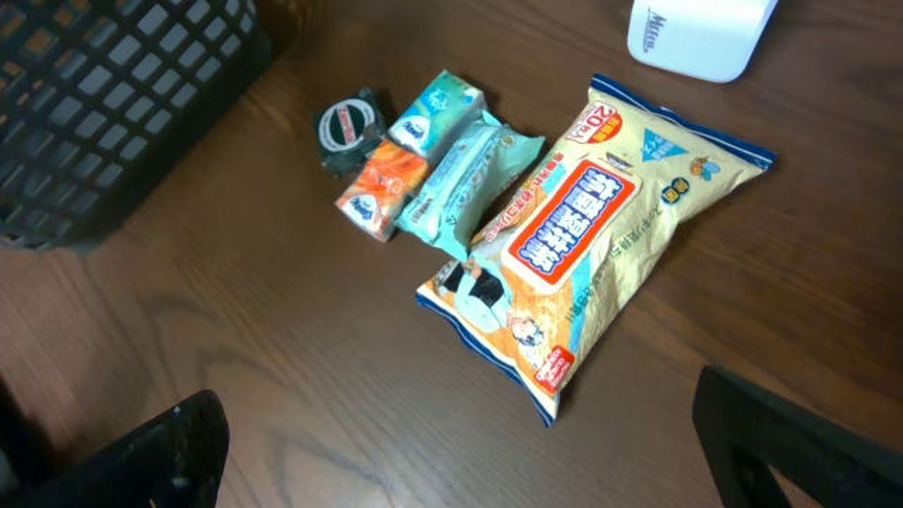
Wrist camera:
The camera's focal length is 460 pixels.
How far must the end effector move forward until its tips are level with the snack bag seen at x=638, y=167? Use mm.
218 mm.
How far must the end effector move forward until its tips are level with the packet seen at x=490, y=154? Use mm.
260 mm.
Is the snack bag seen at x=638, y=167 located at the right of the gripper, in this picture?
Yes.
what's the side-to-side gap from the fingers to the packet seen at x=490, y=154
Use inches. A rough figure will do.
1 in right.
